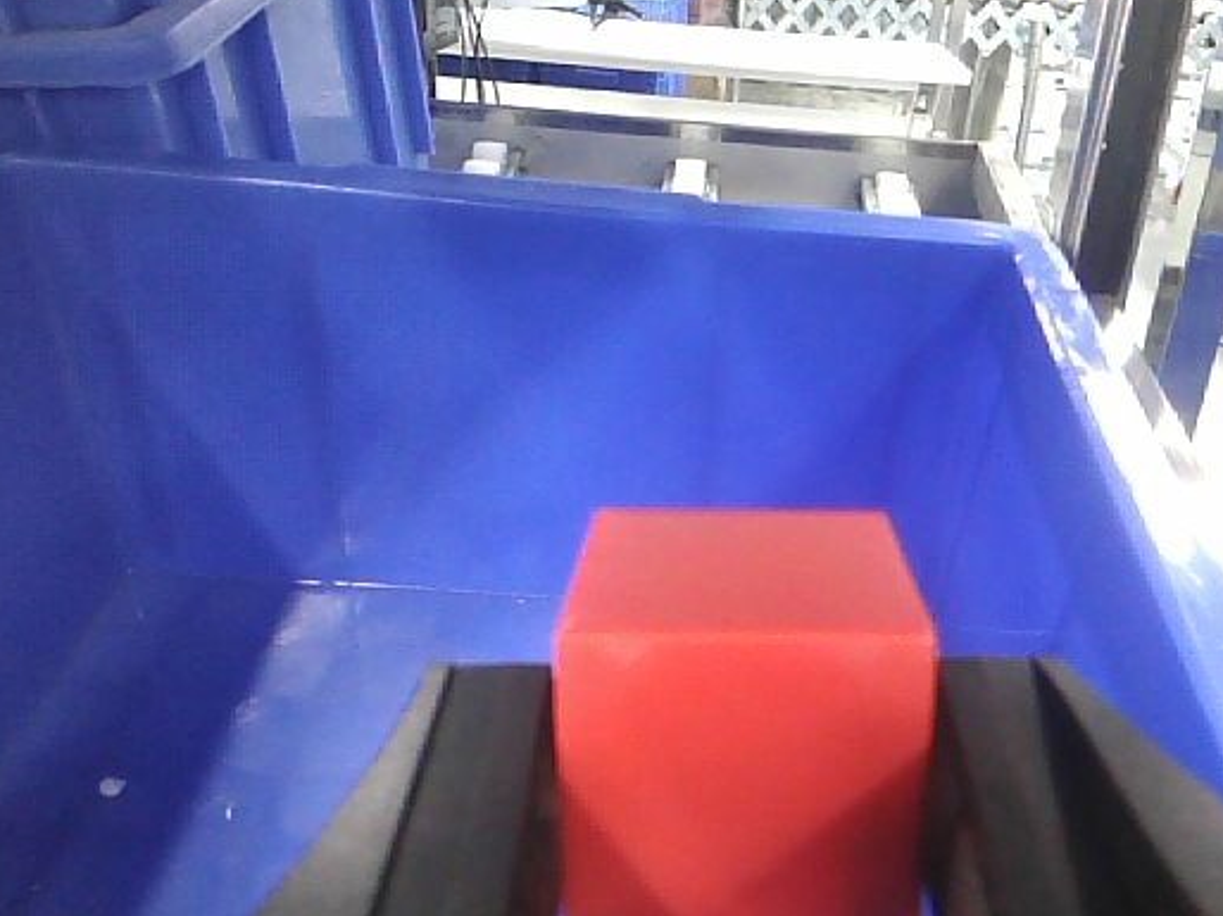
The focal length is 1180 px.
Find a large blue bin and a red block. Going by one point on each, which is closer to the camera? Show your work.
Large blue bin: at (315, 419), depth ≈ 42.4 cm
Red block: at (748, 653), depth ≈ 10.1 cm
Compare the depths: 10.1 < 42.4
Answer: red block
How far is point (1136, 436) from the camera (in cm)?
29.3
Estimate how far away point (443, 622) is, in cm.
45.0
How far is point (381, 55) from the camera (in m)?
0.644
